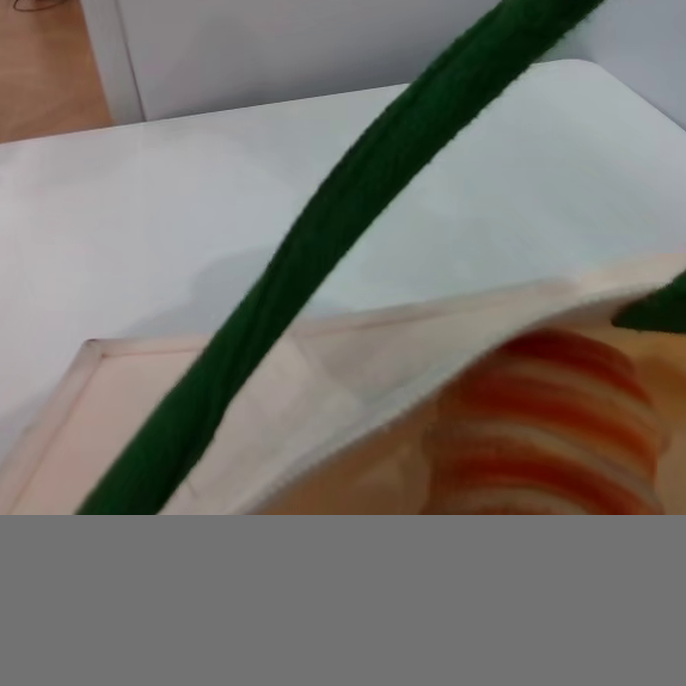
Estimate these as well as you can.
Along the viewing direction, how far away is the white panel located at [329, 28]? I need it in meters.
Approximately 0.675 m.
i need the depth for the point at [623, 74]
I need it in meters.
Approximately 0.673 m.
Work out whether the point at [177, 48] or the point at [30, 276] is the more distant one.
The point at [177, 48].
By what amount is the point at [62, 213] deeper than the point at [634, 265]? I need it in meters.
Approximately 0.090 m.
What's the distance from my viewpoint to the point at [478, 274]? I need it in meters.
Approximately 0.457 m.
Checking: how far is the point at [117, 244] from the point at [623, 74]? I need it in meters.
Approximately 0.478 m.
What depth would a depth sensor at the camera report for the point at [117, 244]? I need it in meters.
Approximately 0.500 m.
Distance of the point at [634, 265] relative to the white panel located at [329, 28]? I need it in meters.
Approximately 0.369 m.
